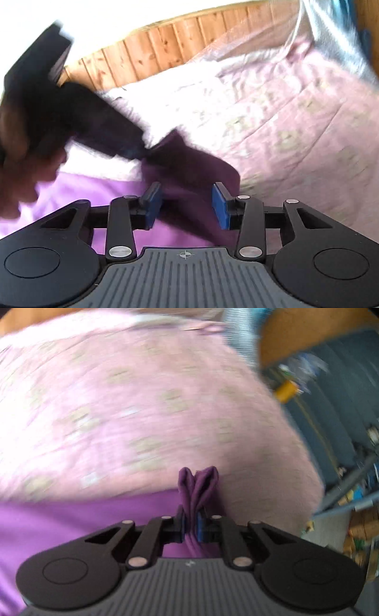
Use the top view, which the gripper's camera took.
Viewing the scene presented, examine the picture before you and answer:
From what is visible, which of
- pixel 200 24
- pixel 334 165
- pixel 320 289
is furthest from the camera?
pixel 200 24

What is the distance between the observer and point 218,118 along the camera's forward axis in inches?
20.15

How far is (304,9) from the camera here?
1.755 ft

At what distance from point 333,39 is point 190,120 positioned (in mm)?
523

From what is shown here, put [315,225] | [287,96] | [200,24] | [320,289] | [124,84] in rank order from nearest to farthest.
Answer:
[320,289] → [315,225] → [287,96] → [200,24] → [124,84]

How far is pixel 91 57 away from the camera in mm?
672

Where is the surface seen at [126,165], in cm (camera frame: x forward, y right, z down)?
(46.3, -13.6, 2.7)

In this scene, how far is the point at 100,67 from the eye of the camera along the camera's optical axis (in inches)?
27.32

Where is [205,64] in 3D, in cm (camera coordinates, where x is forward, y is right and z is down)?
(68.1, 5.2, -29.5)

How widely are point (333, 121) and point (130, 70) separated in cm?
64.1

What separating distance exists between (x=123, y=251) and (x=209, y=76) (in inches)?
25.30

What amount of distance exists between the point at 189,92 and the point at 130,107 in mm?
207

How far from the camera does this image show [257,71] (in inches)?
24.98

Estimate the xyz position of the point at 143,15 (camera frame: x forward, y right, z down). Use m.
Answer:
(0.599, -0.151, -0.446)

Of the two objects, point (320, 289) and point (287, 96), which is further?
point (287, 96)

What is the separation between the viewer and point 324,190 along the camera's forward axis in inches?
10.62

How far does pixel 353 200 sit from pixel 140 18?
733 millimetres

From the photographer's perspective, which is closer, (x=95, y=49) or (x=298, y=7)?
(x=298, y=7)

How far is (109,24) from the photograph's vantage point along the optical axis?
1.997 feet

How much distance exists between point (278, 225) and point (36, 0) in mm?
949

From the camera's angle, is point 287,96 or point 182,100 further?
point 182,100

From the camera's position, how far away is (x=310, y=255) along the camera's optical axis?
5.5cm

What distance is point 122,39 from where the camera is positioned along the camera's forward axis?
2.101ft
